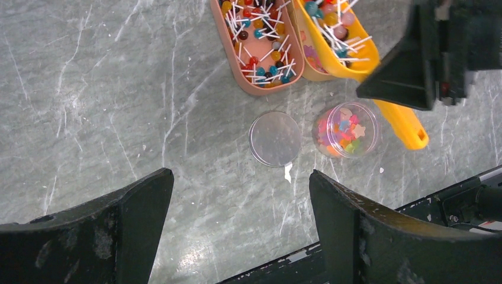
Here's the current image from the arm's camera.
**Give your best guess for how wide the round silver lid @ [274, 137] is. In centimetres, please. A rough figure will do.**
It measures about 9 cm.

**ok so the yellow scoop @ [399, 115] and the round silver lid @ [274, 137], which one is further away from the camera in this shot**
The more distant is the round silver lid.

